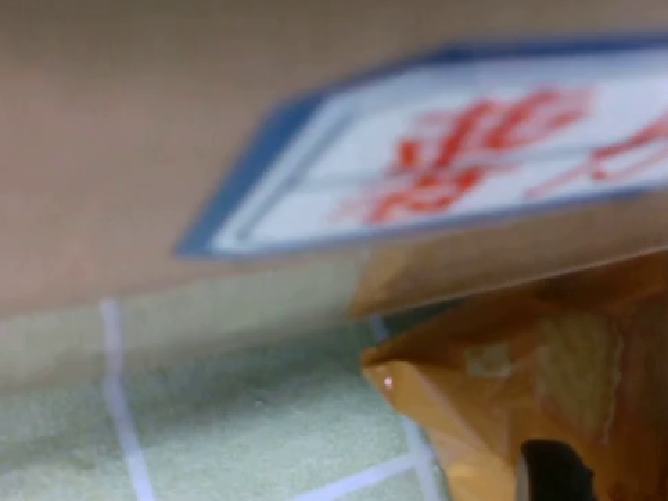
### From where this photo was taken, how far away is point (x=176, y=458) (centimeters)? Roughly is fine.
Maybe 15 centimetres.

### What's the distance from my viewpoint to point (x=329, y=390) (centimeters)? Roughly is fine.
17 centimetres from the camera.

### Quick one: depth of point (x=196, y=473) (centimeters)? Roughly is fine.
Depth: 15 centimetres.

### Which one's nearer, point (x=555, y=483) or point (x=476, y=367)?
Point (x=555, y=483) is nearer.

